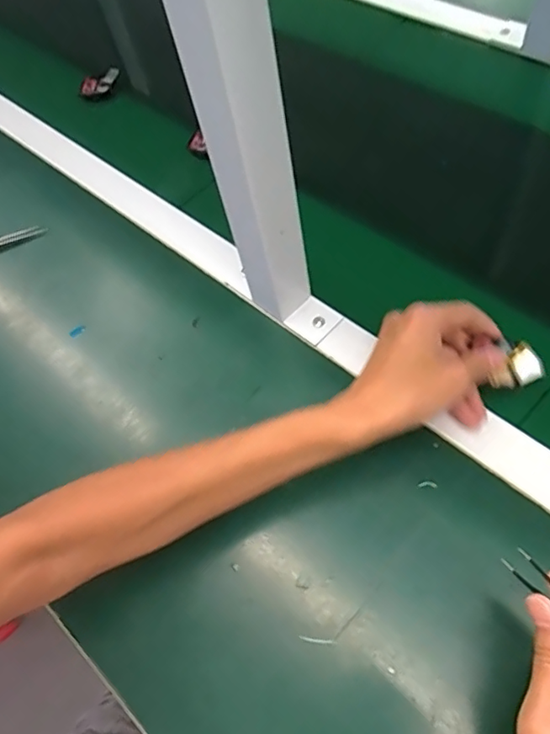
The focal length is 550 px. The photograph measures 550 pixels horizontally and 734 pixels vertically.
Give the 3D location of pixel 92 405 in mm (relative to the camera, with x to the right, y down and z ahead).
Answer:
(-164, 35, 496)

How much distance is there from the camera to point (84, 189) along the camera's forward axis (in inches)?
25.95

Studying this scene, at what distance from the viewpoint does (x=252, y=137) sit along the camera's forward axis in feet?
1.18

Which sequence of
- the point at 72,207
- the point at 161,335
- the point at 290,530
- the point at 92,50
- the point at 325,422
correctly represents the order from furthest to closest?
the point at 92,50 > the point at 72,207 > the point at 161,335 > the point at 290,530 > the point at 325,422

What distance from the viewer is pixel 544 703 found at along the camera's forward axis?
0.859 feet

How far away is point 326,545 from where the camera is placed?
0.40 meters

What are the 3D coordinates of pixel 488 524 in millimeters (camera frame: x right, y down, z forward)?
(153, 114, 394)

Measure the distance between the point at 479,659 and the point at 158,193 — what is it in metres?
0.54

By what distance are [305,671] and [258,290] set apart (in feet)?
0.99

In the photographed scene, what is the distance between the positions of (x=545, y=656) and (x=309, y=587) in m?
0.16

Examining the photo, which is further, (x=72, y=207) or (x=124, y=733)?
(x=72, y=207)

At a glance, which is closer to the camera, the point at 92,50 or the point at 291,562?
the point at 291,562

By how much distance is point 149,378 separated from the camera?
504 mm

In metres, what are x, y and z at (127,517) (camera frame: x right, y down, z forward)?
(-0.094, 0.096, 0.348)

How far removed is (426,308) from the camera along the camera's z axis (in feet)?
1.31

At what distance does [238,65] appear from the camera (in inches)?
12.53

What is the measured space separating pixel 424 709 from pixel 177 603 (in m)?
0.18

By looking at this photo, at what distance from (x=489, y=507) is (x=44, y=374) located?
0.40 m

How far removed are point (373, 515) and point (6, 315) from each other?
414mm

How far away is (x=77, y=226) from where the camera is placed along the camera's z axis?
0.62 meters

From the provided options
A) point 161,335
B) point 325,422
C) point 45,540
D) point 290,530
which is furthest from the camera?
point 161,335

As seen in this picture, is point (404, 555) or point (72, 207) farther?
point (72, 207)

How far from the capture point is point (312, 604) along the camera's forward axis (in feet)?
1.26
